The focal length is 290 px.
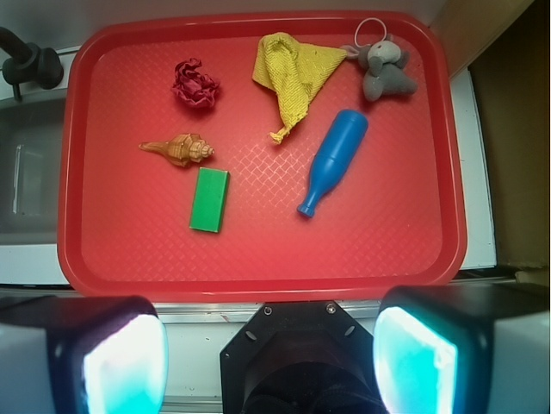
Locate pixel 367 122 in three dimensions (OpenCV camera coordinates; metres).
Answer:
(0.103, -0.087, 0.273)

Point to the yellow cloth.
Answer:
(294,76)

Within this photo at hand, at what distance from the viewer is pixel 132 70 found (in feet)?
1.028

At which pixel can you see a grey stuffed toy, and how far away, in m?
(382,71), 0.274 m

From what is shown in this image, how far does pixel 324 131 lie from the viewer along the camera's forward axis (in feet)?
0.978

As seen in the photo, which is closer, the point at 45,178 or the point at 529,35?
the point at 529,35

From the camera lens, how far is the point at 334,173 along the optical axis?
27.3 centimetres

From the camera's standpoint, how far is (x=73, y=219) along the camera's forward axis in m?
0.291

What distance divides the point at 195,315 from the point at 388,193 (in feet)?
0.763

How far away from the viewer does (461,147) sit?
29.5cm

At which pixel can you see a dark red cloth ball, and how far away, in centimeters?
[194,84], 27.2 centimeters

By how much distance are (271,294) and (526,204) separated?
0.848ft

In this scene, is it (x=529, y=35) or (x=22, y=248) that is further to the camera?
(x=22, y=248)

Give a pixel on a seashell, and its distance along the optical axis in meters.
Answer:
[182, 150], 0.271 meters

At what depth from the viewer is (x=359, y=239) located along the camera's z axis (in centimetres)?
28.6

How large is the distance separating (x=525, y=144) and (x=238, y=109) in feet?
0.932

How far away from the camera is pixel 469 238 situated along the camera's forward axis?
286 millimetres

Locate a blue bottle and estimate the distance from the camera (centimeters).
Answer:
[333,161], 27.1 centimeters

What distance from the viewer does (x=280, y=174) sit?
29.5cm

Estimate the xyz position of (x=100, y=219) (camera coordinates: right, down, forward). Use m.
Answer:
(-0.172, 0.009, 0.296)

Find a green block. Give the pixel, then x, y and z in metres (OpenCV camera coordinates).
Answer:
(210,199), at (-0.051, -0.011, 0.281)

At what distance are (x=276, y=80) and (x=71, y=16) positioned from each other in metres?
0.243
